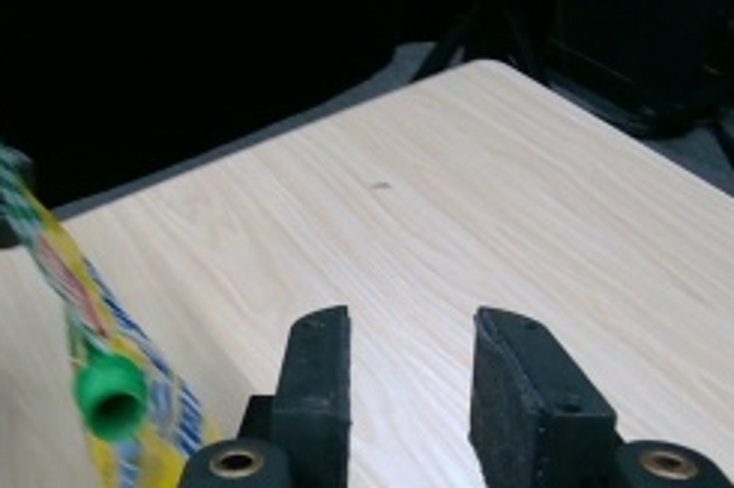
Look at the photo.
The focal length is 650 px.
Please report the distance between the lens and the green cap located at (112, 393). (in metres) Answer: about 0.180 metres
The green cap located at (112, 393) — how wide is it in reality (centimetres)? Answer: about 1.8 centimetres
